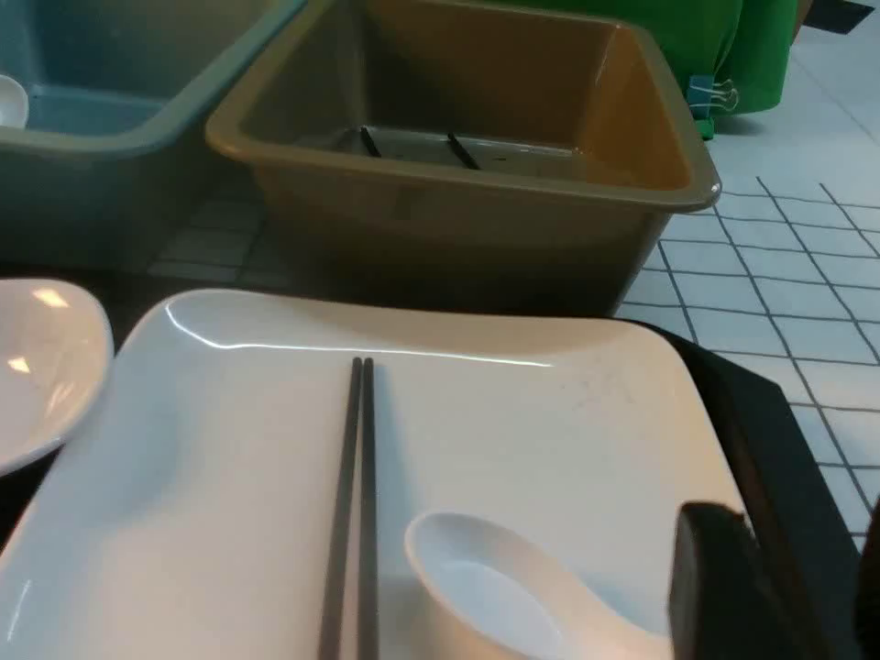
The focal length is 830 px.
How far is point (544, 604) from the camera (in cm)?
28.2
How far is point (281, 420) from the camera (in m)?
0.341
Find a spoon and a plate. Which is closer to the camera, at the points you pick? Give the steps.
Spoon: at (518, 610), depth ~ 27.8 cm
Plate: at (546, 436), depth ~ 35.1 cm
Comparison: 27.8 < 35.1
Closer to the camera: spoon
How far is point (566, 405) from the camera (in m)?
0.367
